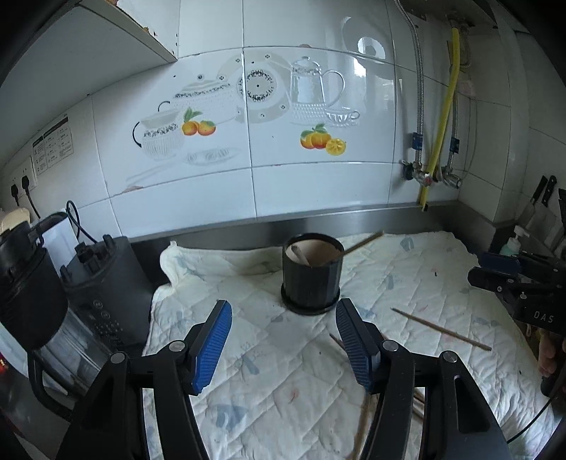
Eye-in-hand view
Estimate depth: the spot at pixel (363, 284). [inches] 17.0 inches.
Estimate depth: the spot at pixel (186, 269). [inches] 17.5 inches.
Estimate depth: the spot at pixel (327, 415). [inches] 8.6 inches.
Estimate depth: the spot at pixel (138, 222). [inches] 16.1 inches.
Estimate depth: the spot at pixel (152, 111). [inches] 11.7 inches.
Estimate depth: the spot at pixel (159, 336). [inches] 12.9 inches.
